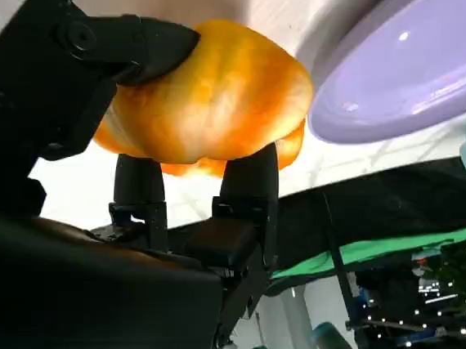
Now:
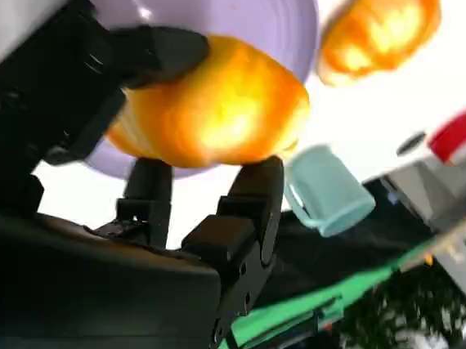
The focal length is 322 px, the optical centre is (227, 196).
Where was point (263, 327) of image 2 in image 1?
[366, 255]
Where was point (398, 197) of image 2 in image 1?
out of view
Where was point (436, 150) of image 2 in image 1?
out of view
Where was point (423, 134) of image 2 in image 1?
out of view
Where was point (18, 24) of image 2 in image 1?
[314, 20]
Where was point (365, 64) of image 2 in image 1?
out of view
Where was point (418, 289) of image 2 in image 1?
out of view
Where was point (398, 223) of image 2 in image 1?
out of view
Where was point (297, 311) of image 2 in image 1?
[403, 247]
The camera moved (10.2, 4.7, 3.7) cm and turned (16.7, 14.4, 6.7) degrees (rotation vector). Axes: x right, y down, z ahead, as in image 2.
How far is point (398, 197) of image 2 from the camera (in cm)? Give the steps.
Same point in image 1: out of view, so can't triangulate
Depth by eye: about 107.2 cm
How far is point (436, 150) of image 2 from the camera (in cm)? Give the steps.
Same point in image 1: out of view, so can't triangulate
Depth by eye: about 58.0 cm
